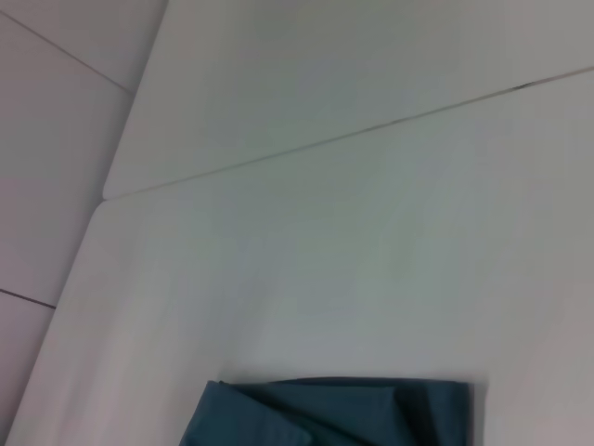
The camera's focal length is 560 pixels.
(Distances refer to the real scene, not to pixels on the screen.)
Distance (pixel (115, 231), pixel (182, 104)) ... 0.22 meters
closer to camera (pixel (375, 359) vs pixel (208, 133)) ... pixel (375, 359)
depth to pixel (115, 231) ... 0.86 meters
less depth (pixel (182, 104) vs pixel (217, 135)) ... pixel (217, 135)
nearer the camera, pixel (295, 279) or pixel (179, 242) ... pixel (295, 279)
